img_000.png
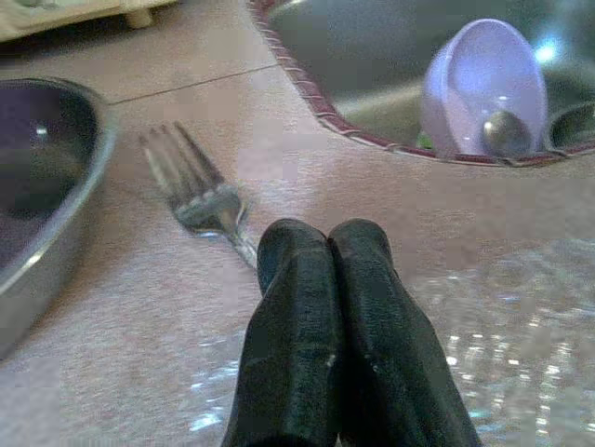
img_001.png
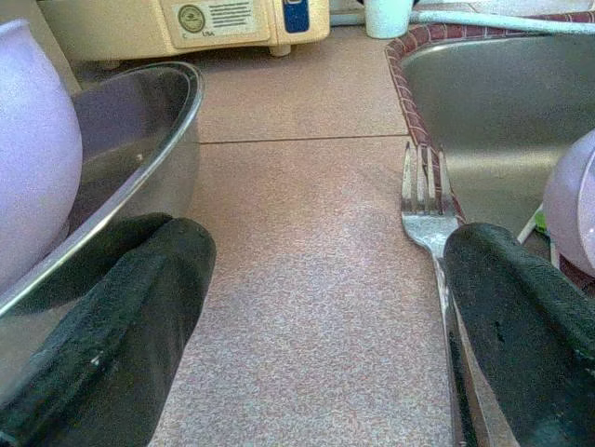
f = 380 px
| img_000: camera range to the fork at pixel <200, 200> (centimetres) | 14.3 |
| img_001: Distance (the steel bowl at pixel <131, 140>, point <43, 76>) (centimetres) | 7.7 |
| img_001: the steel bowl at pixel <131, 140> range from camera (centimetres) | 17.9 |
